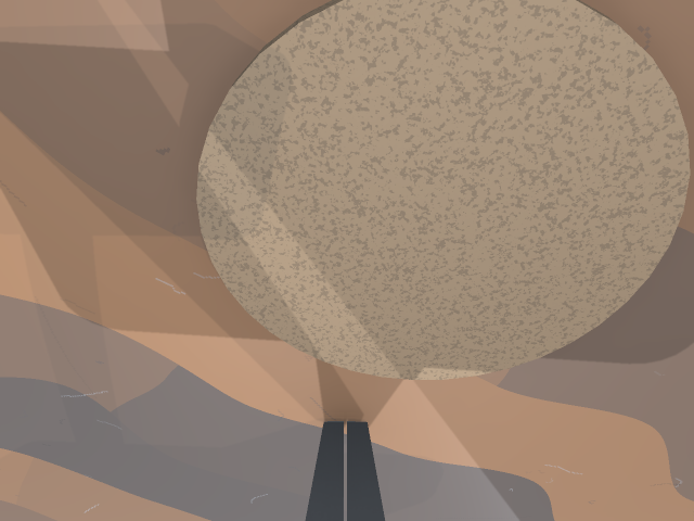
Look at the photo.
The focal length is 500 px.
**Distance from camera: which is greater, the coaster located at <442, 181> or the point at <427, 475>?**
The point at <427, 475>

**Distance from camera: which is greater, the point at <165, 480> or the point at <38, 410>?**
The point at <165, 480>

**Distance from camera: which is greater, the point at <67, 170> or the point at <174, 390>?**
The point at <174, 390>

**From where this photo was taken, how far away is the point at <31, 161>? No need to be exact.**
10 cm

